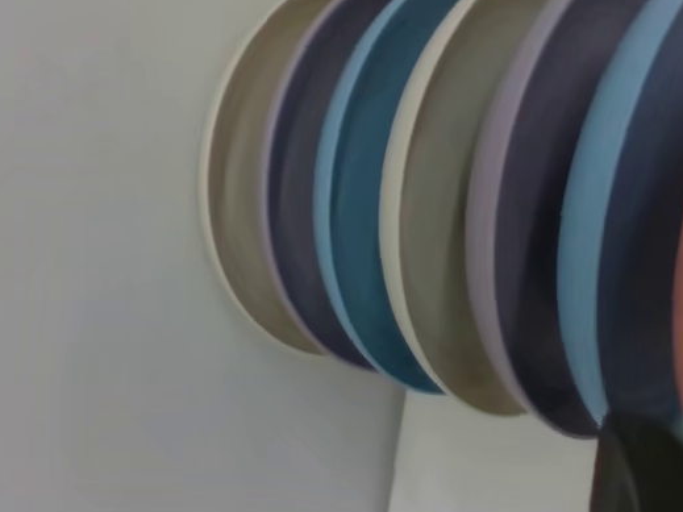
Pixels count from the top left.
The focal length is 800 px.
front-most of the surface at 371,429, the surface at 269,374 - the surface at 269,374
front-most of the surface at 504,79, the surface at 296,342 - the surface at 504,79
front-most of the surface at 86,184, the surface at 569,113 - the surface at 569,113
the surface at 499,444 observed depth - 45.7 cm
